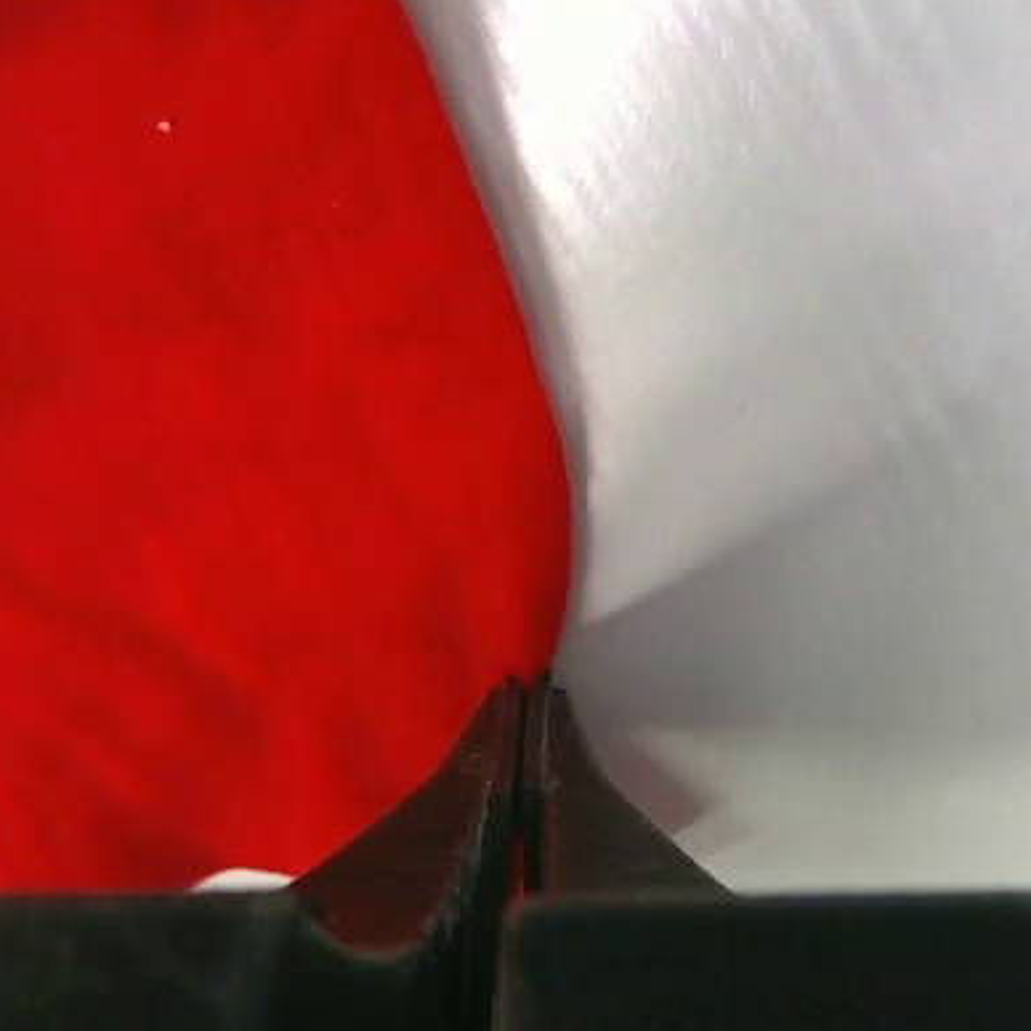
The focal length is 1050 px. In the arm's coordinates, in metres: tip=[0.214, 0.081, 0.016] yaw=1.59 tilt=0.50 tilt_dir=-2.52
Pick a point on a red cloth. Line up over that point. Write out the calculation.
Red cloth: pixel (144, 476)
Spot straight below the gripper: (540, 696)
Offset right in the picture ≈ -0.052 m
Offset up in the picture ≈ 0.033 m
Picture right, in the arm's axes = (cos(yaw), sin(yaw)) = (cos(1.59), sin(1.59)) = (-0.019, 1.000)
Picture up, in the arm's axes = (-sin(yaw), cos(yaw)) = (-1.000, -0.019)
Move = offset right × picture right + offset up × picture up = -0.052 × (-0.019, 1.000) + 0.033 × (-1.000, -0.019) = (-0.032, -0.053) m
New position = tip + move = (0.214, 0.081) + (-0.032, -0.053) = (0.182, 0.028) m
Distance to move = √((-0.032)² + (-0.053)²) = 0.062 m
Already lined up (within 0.02 m)? 0.062 ≥ 0.02, so no
